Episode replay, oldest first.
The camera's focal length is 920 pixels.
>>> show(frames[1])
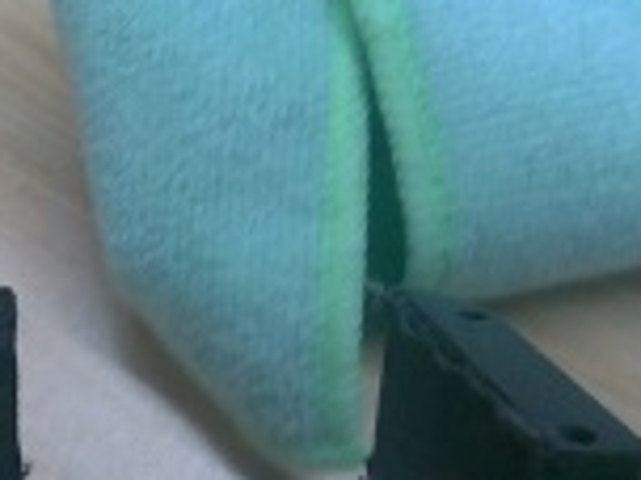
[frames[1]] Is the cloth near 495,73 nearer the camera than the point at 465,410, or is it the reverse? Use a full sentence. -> Between the cloth near 495,73 and the point at 465,410, the one more in the foreground is the point at 465,410.
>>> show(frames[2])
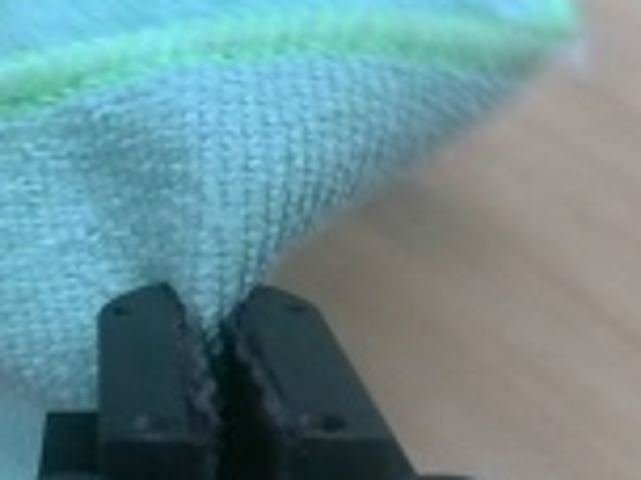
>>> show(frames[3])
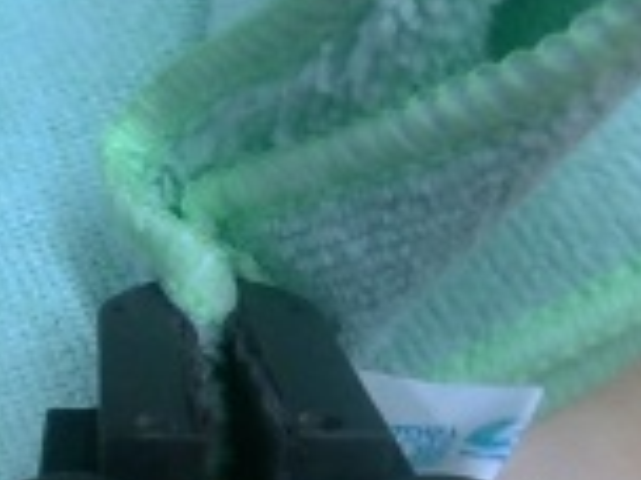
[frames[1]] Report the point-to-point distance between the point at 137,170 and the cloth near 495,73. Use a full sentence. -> The actual distance between the point at 137,170 and the cloth near 495,73 is close to 0.061 meters.
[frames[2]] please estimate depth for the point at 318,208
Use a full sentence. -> The point at 318,208 has a depth from the camera of 0.135 meters.
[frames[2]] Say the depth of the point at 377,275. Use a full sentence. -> The point at 377,275 has a depth from the camera of 0.233 meters.
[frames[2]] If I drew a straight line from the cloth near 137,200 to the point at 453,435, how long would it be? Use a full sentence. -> The Euclidean distance from the cloth near 137,200 to the point at 453,435 measures 0.116 meters.
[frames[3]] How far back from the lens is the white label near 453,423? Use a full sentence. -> The depth of the white label near 453,423 is 0.101 meters.
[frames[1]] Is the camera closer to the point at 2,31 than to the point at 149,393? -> nope
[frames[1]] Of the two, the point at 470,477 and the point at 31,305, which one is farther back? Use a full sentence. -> Of the pair the point at 470,477 and the point at 31,305, the one farther out is the point at 31,305.
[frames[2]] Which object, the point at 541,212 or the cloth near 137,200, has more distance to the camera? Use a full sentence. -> Of the point at 541,212 and the cloth near 137,200, the more remote from the camera is the point at 541,212.
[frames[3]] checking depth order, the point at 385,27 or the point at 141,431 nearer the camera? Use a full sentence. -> Of the point at 385,27 and the point at 141,431, nearest the camera position is the point at 141,431.
